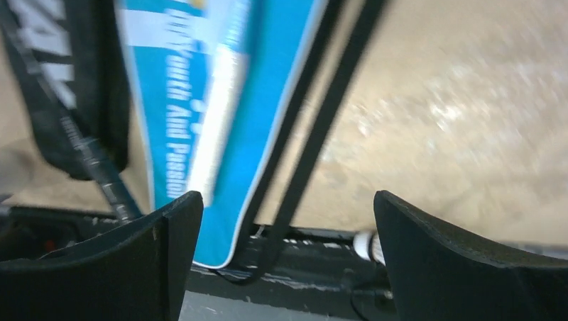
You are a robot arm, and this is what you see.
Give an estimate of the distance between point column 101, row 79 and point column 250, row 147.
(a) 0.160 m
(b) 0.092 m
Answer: a
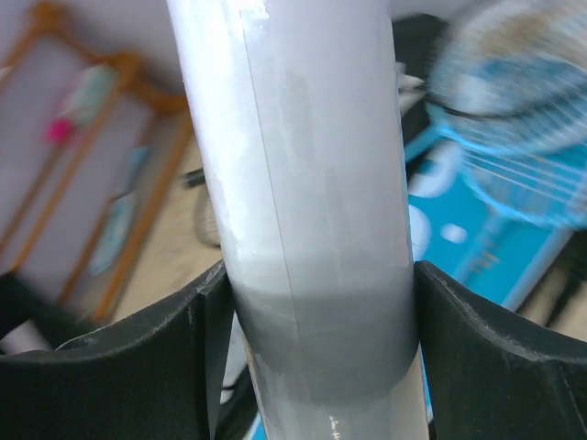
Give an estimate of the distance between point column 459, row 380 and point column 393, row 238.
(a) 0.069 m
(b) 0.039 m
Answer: b
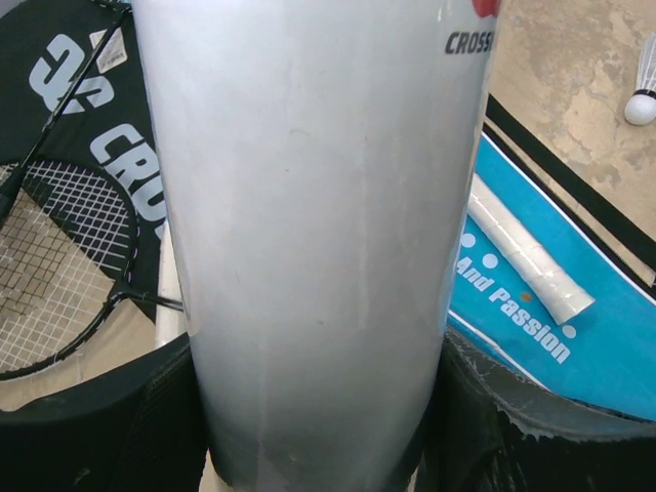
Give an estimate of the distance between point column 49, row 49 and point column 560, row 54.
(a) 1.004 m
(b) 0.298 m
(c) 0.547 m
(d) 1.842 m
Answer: c
